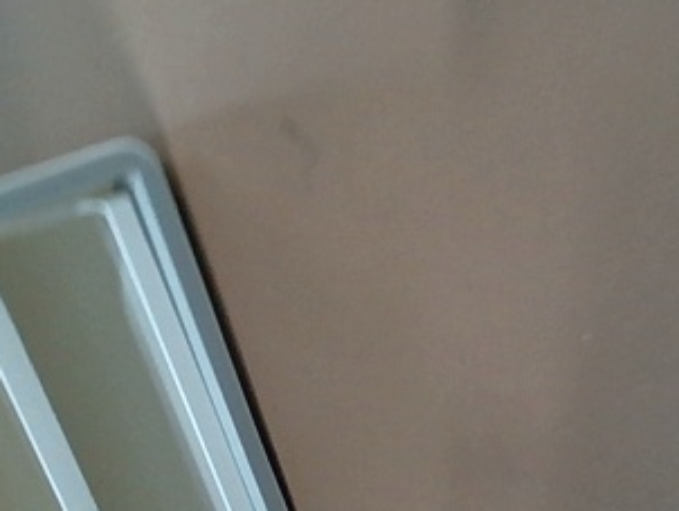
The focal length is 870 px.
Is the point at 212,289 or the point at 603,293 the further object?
the point at 212,289

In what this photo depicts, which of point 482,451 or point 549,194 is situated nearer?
point 549,194

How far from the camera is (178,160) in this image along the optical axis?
36.1 cm

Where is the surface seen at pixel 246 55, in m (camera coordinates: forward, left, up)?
(0.312, 0.032, 0.068)

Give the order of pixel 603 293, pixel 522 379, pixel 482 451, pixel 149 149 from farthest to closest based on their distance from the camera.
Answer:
pixel 149 149
pixel 482 451
pixel 522 379
pixel 603 293

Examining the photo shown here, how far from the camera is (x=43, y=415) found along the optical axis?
330 millimetres

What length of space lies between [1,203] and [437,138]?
0.526 ft

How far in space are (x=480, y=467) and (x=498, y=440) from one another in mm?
16

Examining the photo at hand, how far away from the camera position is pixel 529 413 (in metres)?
0.28

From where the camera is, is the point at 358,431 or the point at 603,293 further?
the point at 358,431

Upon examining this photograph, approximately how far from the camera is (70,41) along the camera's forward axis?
14.99 inches

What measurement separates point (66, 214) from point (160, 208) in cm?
3.7

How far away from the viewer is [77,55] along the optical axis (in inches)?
15.02

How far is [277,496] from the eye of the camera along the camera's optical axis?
0.39m

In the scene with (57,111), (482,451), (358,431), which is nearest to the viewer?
(482,451)

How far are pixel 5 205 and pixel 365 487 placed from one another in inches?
6.94

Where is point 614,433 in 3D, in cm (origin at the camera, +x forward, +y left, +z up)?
(26.0, -8.4, -5.4)

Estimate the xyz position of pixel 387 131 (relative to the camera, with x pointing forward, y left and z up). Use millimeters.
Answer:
(281, -15, 38)

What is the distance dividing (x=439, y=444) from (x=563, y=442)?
5.4 cm

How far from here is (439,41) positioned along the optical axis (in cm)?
25.7

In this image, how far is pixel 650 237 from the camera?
232 mm

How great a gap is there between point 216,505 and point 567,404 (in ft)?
0.66

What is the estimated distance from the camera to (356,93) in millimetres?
285
